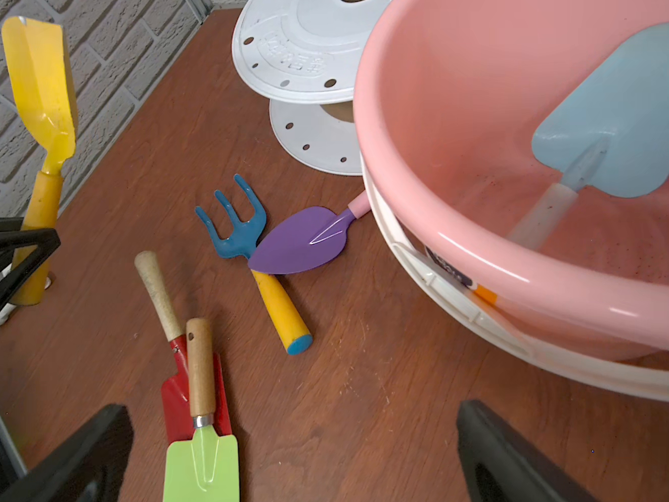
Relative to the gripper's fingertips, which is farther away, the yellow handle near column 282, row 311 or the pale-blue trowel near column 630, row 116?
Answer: pale-blue trowel
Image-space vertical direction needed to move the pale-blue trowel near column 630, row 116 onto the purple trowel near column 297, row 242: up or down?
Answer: down
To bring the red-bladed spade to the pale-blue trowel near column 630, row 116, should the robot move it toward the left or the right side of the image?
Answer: right
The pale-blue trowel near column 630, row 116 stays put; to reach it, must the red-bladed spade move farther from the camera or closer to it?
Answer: closer
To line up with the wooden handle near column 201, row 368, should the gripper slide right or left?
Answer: left
